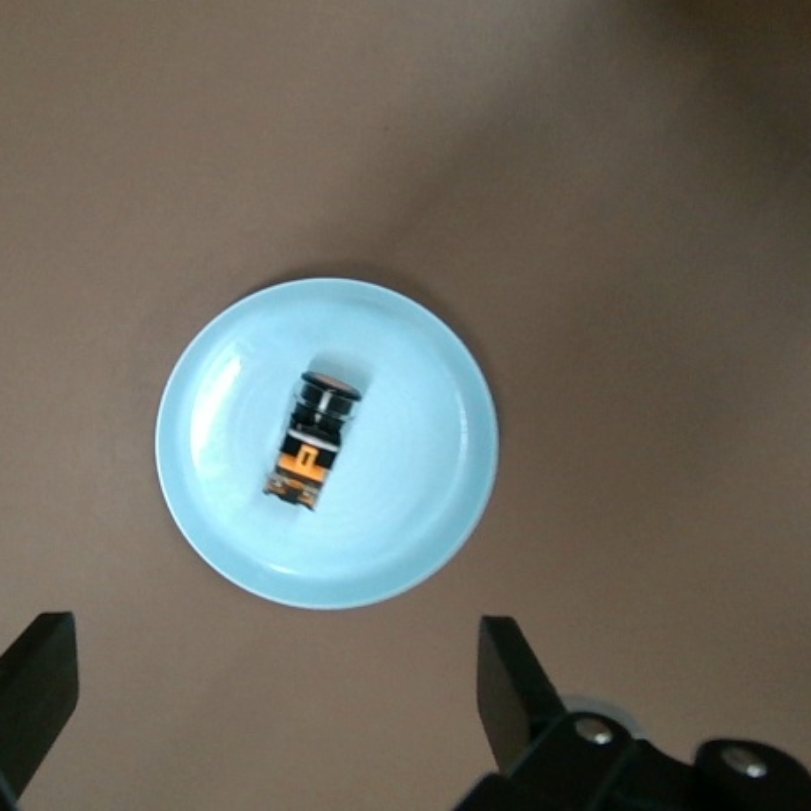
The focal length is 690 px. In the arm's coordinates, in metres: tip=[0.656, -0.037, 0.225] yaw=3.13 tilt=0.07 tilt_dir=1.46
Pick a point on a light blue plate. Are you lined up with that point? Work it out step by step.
Light blue plate: pixel (415, 512)
Spot straight below the gripper: (303, 459)
Offset right in the picture ≈ 0.061 m
Offset up in the picture ≈ -0.041 m
Picture right, in the arm's axes = (cos(yaw), sin(yaw)) = (cos(3.13), sin(3.13)) = (-1.000, 0.012)
Picture up, in the arm's axes = (-sin(yaw), cos(yaw)) = (-0.012, -1.000)
Move = offset right × picture right + offset up × picture up = 0.061 × (-1.000, 0.012) + (-0.041) × (-0.012, -1.000) = (-0.061, 0.042) m
New position = tip + move = (0.656, -0.037) + (-0.061, 0.042) = (0.595, 0.005) m
Distance to move = √((-0.061)² + 0.042²) = 0.074 m
Lined up (within 0.02 m)? 0.074 ≥ 0.02, so no
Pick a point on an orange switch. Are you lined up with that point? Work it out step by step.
Orange switch: pixel (312, 436)
Spot straight below the gripper: (303, 459)
Offset right in the picture ≈ 0.005 m
Offset up in the picture ≈ 0.012 m
Picture right, in the arm's axes = (cos(yaw), sin(yaw)) = (cos(3.13), sin(3.13)) = (-1.000, 0.012)
Picture up, in the arm's axes = (-sin(yaw), cos(yaw)) = (-0.012, -1.000)
Move = offset right × picture right + offset up × picture up = 0.005 × (-1.000, 0.012) + 0.012 × (-0.012, -1.000) = (-0.005, -0.012) m
New position = tip + move = (0.656, -0.037) + (-0.005, -0.012) = (0.651, -0.049) m
Distance to move = √((-0.005)² + (-0.012)²) = 0.013 m
Lined up (within 0.02 m)? 0.013 < 0.02, so yes
